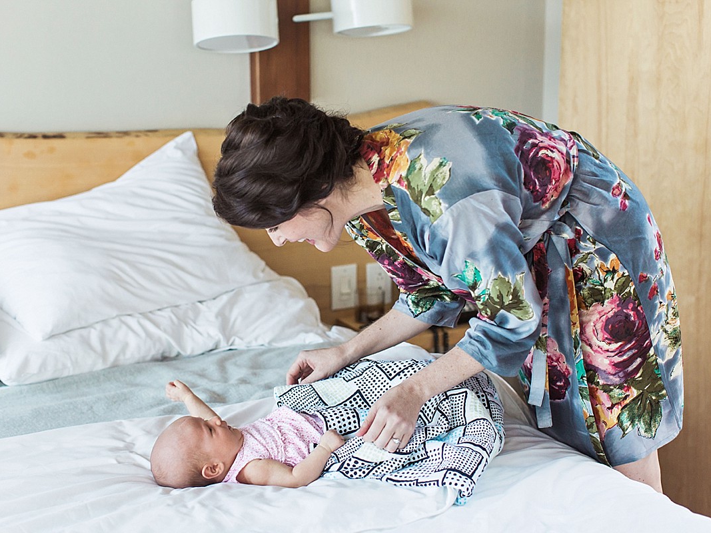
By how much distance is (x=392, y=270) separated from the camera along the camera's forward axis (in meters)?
1.42

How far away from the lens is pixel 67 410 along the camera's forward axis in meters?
1.50

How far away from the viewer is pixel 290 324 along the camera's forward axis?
1998 mm

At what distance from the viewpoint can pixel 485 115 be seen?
3.80 feet

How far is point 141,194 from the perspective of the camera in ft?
6.94

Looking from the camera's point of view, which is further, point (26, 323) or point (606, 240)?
point (26, 323)

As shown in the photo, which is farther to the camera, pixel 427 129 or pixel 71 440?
pixel 71 440

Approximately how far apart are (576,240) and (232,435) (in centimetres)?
70

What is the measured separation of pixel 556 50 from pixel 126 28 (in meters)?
1.66

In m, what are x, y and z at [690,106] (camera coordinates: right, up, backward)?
(0.86, 0.41, -1.87)

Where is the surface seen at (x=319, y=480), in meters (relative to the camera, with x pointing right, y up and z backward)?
(-0.06, -0.35, -1.19)

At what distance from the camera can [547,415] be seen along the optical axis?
4.39 ft

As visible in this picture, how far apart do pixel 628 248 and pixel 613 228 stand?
0.05m

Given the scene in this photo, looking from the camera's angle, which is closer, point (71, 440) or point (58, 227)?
point (71, 440)

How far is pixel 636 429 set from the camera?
52.5 inches

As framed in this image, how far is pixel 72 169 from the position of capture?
216 cm

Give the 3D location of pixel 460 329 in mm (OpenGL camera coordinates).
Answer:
(355, -212, -2453)

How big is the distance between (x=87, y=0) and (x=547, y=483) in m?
1.86

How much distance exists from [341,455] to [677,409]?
0.65m

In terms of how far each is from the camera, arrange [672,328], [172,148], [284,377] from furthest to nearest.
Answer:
1. [172,148]
2. [284,377]
3. [672,328]

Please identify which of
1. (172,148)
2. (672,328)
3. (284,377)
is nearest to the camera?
(672,328)

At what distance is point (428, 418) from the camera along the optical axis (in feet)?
4.21

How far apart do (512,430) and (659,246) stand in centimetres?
44
